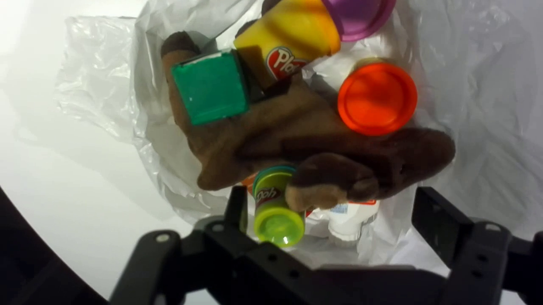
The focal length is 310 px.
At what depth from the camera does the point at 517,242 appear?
114 millimetres

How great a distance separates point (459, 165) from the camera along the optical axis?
0.25m

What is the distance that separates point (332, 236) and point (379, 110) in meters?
0.14

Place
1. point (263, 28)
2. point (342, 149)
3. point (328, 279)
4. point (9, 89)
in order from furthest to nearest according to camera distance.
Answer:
1. point (9, 89)
2. point (342, 149)
3. point (263, 28)
4. point (328, 279)

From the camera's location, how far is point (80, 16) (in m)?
0.28

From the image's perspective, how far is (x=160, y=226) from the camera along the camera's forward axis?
0.41 meters

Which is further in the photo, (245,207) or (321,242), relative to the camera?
(321,242)

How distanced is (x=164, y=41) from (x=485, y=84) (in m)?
0.23

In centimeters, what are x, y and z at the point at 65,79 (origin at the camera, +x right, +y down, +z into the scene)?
(-21.0, -7.6, 31.5)

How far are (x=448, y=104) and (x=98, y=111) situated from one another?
320 millimetres

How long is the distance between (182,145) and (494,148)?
24.0 centimetres

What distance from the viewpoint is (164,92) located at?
0.23 m

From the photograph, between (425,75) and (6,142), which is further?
(6,142)

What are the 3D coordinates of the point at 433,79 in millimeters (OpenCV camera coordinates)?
(112, -52, 216)

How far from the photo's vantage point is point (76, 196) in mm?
408

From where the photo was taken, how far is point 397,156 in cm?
21.8

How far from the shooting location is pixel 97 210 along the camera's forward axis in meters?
0.41

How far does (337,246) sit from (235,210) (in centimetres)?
19.2

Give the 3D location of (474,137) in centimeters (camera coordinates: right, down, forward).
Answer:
(15.3, -1.3, 23.6)

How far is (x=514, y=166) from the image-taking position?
0.24 meters

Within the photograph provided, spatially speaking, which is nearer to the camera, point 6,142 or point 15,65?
point 15,65

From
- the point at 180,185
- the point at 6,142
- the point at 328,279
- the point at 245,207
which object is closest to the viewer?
the point at 328,279
